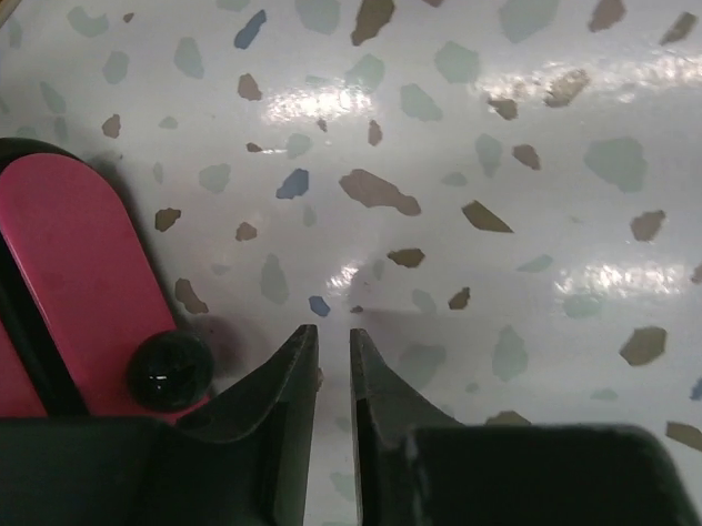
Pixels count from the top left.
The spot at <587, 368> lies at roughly 6.0 inches from the camera.
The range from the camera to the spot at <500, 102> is 5.5 inches.
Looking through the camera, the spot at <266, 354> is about 7.5 inches away.
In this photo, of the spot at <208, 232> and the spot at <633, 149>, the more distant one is the spot at <208, 232>.
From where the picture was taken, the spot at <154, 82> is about 6.8 inches away.
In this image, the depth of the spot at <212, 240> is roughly 7.2 inches.
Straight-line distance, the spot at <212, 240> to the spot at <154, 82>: 2.6 inches.
